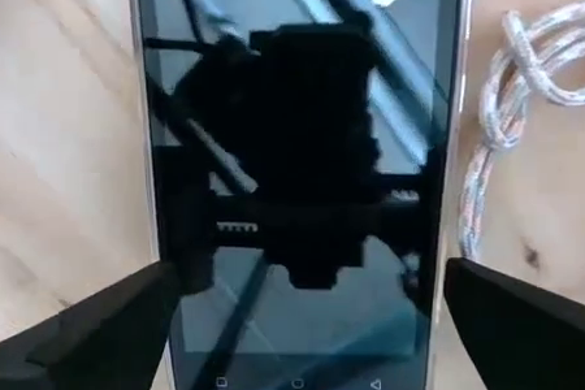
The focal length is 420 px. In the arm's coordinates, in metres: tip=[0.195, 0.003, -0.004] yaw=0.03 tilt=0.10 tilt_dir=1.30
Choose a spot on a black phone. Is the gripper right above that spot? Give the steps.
Black phone: at (298, 160)
Going straight down, the gripper lands at: (309, 272)
Error right in the picture ~ -0.004 m
Error up in the picture ~ 0.030 m
Picture right, in the arm's axes = (cos(yaw), sin(yaw)) = (cos(0.03), sin(0.03)) = (1.000, 0.030)
Picture up, in the arm's axes = (-sin(yaw), cos(yaw)) = (-0.030, 1.000)
Move = error right * picture right + error up * picture up = -0.004 * (1.000, 0.030) + 0.030 * (-0.030, 1.000) = (-0.005, 0.030) m
New position = tip + move = (0.195, 0.003) + (-0.005, 0.030) = (0.190, 0.033) m
Distance to move = sqrt((-0.005)**2 + 0.030**2) = 0.030 m
Lined up (within 0.02 m)? 0.030 >= 0.02, so no
